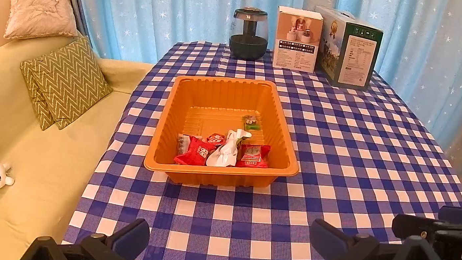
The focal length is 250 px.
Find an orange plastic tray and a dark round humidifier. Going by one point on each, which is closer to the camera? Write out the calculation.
Orange plastic tray: pixel (201, 106), depth ≈ 53.7 cm
Dark round humidifier: pixel (249, 34), depth ≈ 71.5 cm
Depths: 53.7 < 71.5
Answer: orange plastic tray
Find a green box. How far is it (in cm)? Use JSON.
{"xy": [349, 43], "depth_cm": 56.7}
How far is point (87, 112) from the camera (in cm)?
107.3
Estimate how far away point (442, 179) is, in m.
0.420
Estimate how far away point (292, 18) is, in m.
0.617
